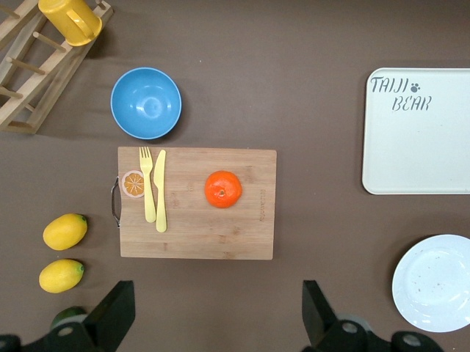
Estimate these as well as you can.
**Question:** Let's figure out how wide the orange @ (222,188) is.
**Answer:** Approx. 7.3 cm.

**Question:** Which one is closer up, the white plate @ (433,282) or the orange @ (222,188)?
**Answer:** The orange.

